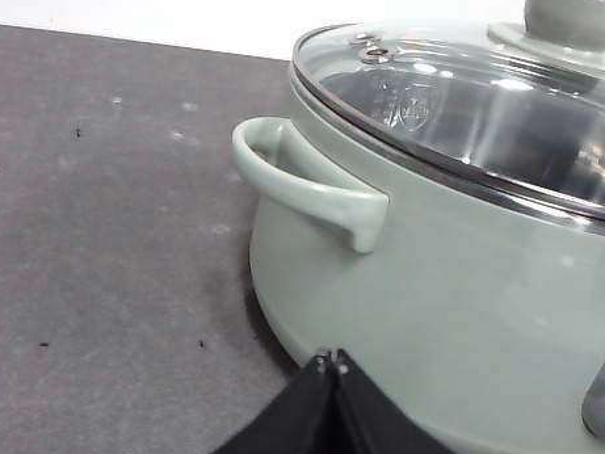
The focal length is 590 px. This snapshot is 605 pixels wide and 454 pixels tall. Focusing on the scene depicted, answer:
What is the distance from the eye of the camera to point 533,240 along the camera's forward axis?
0.190 metres

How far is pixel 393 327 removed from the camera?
0.739 feet

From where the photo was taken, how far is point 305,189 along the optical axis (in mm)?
209

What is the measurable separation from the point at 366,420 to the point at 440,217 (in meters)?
0.118

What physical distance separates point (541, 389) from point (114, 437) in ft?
0.564

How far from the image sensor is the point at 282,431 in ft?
0.303

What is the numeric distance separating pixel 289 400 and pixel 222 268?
0.266 meters

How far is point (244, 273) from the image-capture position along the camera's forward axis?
1.192 ft

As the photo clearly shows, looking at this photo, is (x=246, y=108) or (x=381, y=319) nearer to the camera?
(x=381, y=319)

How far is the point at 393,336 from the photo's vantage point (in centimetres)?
22.7

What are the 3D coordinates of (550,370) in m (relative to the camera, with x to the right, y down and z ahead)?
(0.089, 0.051, 0.208)

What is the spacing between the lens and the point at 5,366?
0.274 m

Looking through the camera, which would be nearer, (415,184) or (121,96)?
(415,184)

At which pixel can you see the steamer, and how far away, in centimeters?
(479, 314), 20.6 centimeters

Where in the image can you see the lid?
[519,104]

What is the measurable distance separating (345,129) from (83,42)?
559 mm

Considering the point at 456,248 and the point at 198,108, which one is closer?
the point at 456,248

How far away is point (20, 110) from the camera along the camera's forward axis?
0.508m

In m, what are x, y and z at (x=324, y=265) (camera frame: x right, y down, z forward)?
(0.009, 0.016, 0.242)
